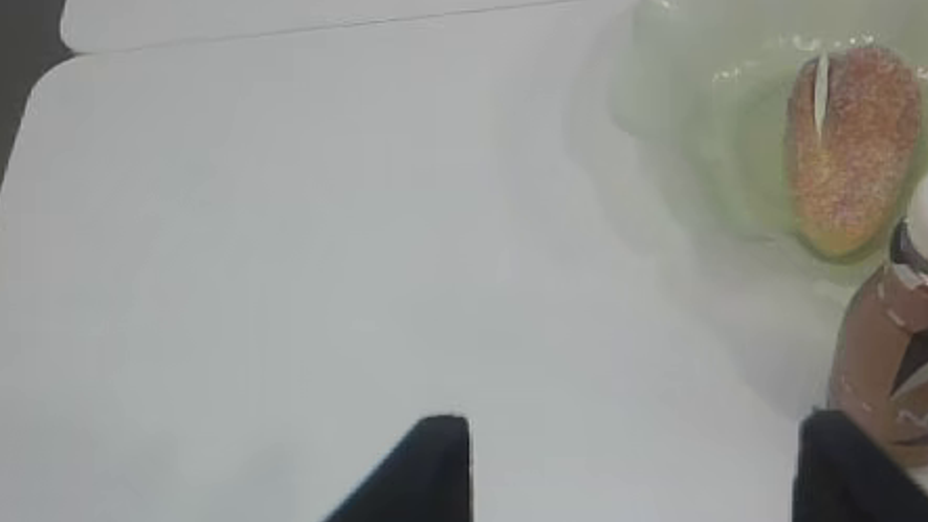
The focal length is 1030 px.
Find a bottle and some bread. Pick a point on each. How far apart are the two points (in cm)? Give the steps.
Bottle: at (916, 353), depth ≈ 35.4 cm
Bread: at (847, 154), depth ≈ 45.9 cm
Offset across the image ≈ 7.5 cm
Depth offset = 45.9 - 35.4 = 10.5 cm
Distance = √(offset across the image² + depth offset²) = √(7.5² + 10.5²) = 12.9 cm
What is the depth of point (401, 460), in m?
0.104
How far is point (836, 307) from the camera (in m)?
0.478
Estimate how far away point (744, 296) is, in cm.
48.6
